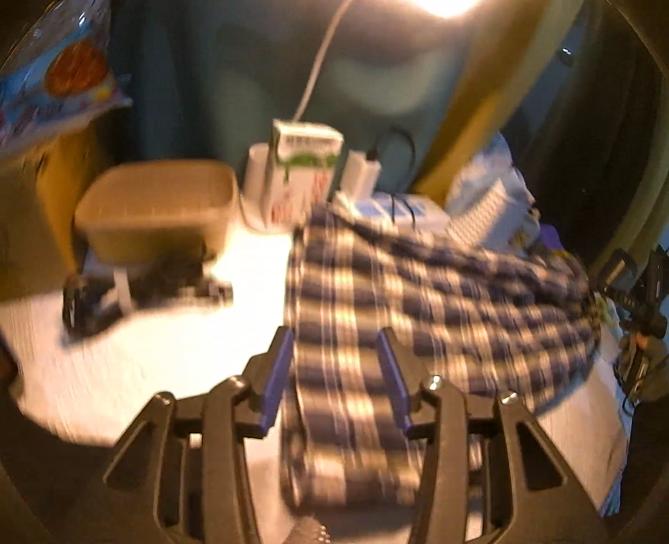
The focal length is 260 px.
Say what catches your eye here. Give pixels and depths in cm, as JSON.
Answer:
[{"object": "cluttered counter", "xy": [138, 360], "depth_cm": 13.8}]

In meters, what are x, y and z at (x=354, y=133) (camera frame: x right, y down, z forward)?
(0.026, -0.167, 0.275)

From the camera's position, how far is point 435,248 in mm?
307

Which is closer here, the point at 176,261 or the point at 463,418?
the point at 463,418

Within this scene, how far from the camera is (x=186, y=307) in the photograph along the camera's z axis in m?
0.183

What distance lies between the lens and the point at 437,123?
10.41 inches

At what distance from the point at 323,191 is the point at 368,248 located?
0.082m

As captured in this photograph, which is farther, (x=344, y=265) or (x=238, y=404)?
(x=344, y=265)

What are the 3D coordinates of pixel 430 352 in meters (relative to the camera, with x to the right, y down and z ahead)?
(0.090, 0.074, 0.215)

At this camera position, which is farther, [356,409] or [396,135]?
[396,135]

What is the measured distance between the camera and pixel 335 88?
0.724 ft

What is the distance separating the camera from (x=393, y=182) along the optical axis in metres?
0.355

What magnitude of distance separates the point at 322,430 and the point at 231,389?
0.108 m

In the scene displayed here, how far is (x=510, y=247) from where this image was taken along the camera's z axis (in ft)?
1.260

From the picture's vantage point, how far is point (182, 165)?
229mm

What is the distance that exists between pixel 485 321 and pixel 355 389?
0.184 m

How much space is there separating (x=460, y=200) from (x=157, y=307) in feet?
1.380

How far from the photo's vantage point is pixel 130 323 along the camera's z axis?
15.3 cm
